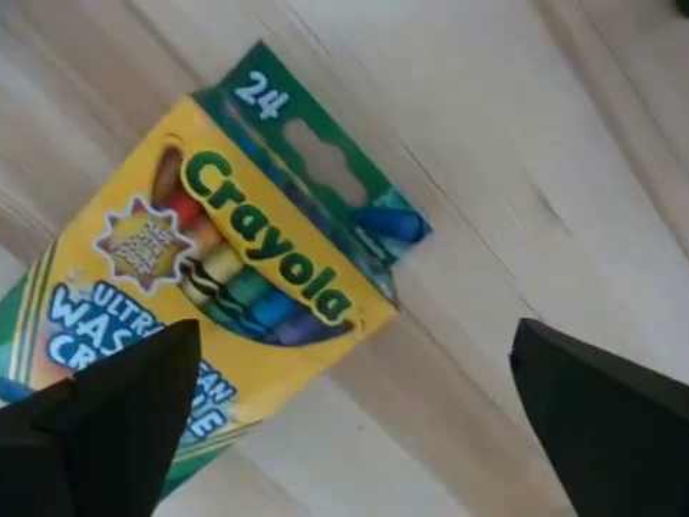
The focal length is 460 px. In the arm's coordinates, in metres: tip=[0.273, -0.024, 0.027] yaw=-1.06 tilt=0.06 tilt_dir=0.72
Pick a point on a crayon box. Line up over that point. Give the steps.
Crayon box: pixel (230, 237)
Spot straight below the gripper: (355, 321)
Error right in the image ≈ -0.031 m
Error up in the image ≈ 0.022 m
Image right, in the arm's axes = (cos(yaw), sin(yaw)) = (cos(-1.06), sin(-1.06)) = (0.489, -0.872)
Image up, in the arm's axes = (-sin(yaw), cos(yaw)) = (0.872, 0.489)
Move = error right × image right + error up × image up = -0.031 × (0.489, -0.872) + 0.022 × (0.872, 0.489) = (0.004, 0.038) m
Goal = tip + move = (0.273, -0.024) + (0.004, 0.038) = (0.277, 0.014) m
Distance to move = √(0.004² + 0.038²) = 0.038 m
Lined up before the move (within 0.02 m)? 0.038 ≥ 0.02, so no
